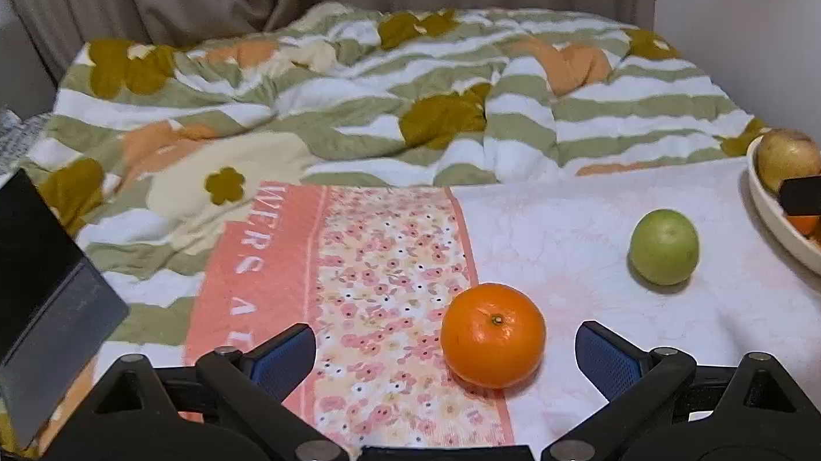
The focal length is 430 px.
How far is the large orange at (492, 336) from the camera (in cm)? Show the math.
True size ≈ 5.6 cm
Edge pixels: (484, 386), (501, 284)
Apparent size = √((501 − 484)² + (386 − 284)²) = 103 px
Distance = focal length × true size ÷ apparent size = 430 × 5.6 ÷ 103 = 23.4 cm
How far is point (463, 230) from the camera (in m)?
0.322
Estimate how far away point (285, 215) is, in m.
0.342
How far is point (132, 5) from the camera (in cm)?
92.1
